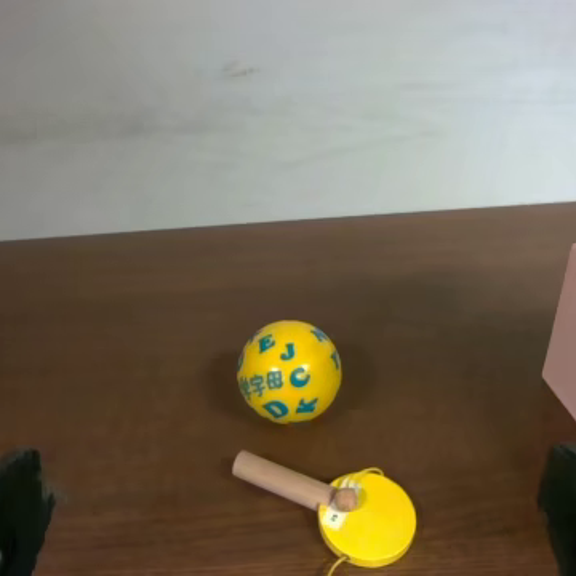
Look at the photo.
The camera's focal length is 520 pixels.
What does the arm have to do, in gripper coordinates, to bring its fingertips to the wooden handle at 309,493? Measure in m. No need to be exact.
right 0.01, then down 0.15, then forward 0.13
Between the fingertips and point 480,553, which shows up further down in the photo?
point 480,553
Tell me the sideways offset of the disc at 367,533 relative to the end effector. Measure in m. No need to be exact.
right 0.03
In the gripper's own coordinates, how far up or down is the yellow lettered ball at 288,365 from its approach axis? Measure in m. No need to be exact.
down 0.10
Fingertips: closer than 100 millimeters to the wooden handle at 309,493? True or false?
false
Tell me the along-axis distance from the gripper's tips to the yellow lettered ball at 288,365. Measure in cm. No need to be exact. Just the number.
18
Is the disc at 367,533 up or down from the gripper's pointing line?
down
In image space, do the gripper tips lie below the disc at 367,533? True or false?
false
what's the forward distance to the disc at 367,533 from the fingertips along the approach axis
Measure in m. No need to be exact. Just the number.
0.11
